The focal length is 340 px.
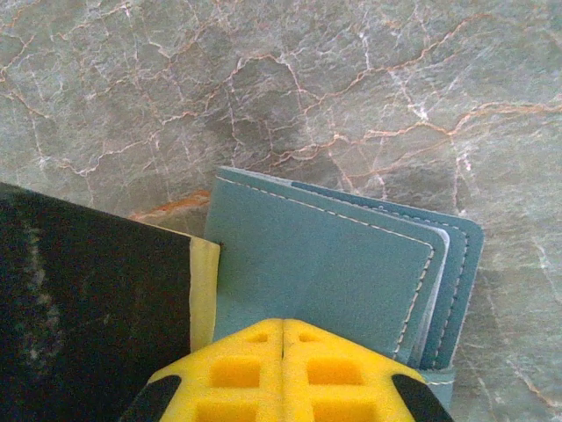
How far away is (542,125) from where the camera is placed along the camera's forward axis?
0.300 feet

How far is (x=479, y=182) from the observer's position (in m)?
0.097

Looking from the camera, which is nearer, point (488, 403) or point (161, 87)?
point (488, 403)

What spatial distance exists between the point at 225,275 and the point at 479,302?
0.075 metres

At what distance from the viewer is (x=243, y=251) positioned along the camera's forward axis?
10.5cm

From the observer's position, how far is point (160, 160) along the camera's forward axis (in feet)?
0.434

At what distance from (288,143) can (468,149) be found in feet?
0.179

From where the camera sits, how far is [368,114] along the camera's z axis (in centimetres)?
10.7

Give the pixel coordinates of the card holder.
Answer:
(325, 264)

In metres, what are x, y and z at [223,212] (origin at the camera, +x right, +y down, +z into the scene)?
(-0.019, 0.001, 0.109)

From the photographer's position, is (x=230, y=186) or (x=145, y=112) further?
(x=145, y=112)

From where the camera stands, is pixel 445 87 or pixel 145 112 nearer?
pixel 445 87

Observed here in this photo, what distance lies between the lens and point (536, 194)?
0.303ft

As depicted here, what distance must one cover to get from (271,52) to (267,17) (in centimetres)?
1.2

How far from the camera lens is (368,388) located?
6.0cm

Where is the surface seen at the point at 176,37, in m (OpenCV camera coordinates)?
(-0.041, -0.065, 0.129)

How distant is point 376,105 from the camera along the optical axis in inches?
4.16

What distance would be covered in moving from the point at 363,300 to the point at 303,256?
0.020 m
